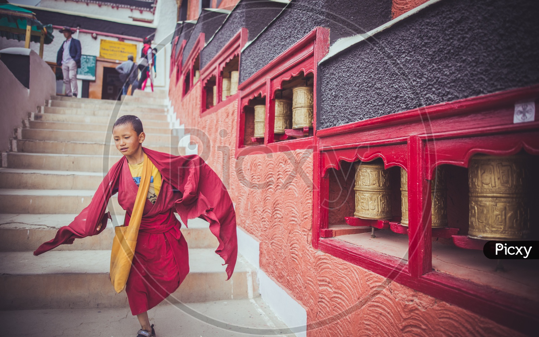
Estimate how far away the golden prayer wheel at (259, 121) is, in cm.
352.1
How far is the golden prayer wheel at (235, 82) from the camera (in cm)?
449.2
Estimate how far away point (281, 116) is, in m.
3.182
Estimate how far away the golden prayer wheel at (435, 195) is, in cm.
167.3
